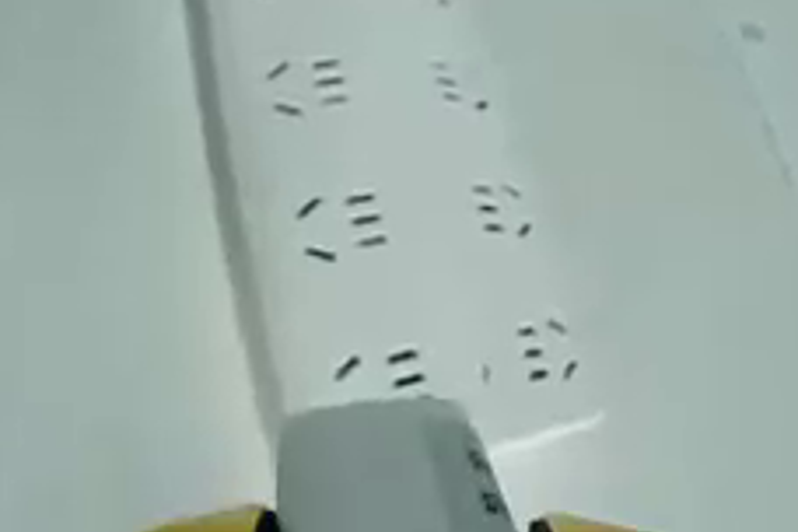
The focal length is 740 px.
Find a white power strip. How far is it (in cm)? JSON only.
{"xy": [400, 274], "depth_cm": 19.6}
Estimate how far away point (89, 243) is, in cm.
19.6
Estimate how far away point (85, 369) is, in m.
0.18
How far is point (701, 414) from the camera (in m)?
0.26
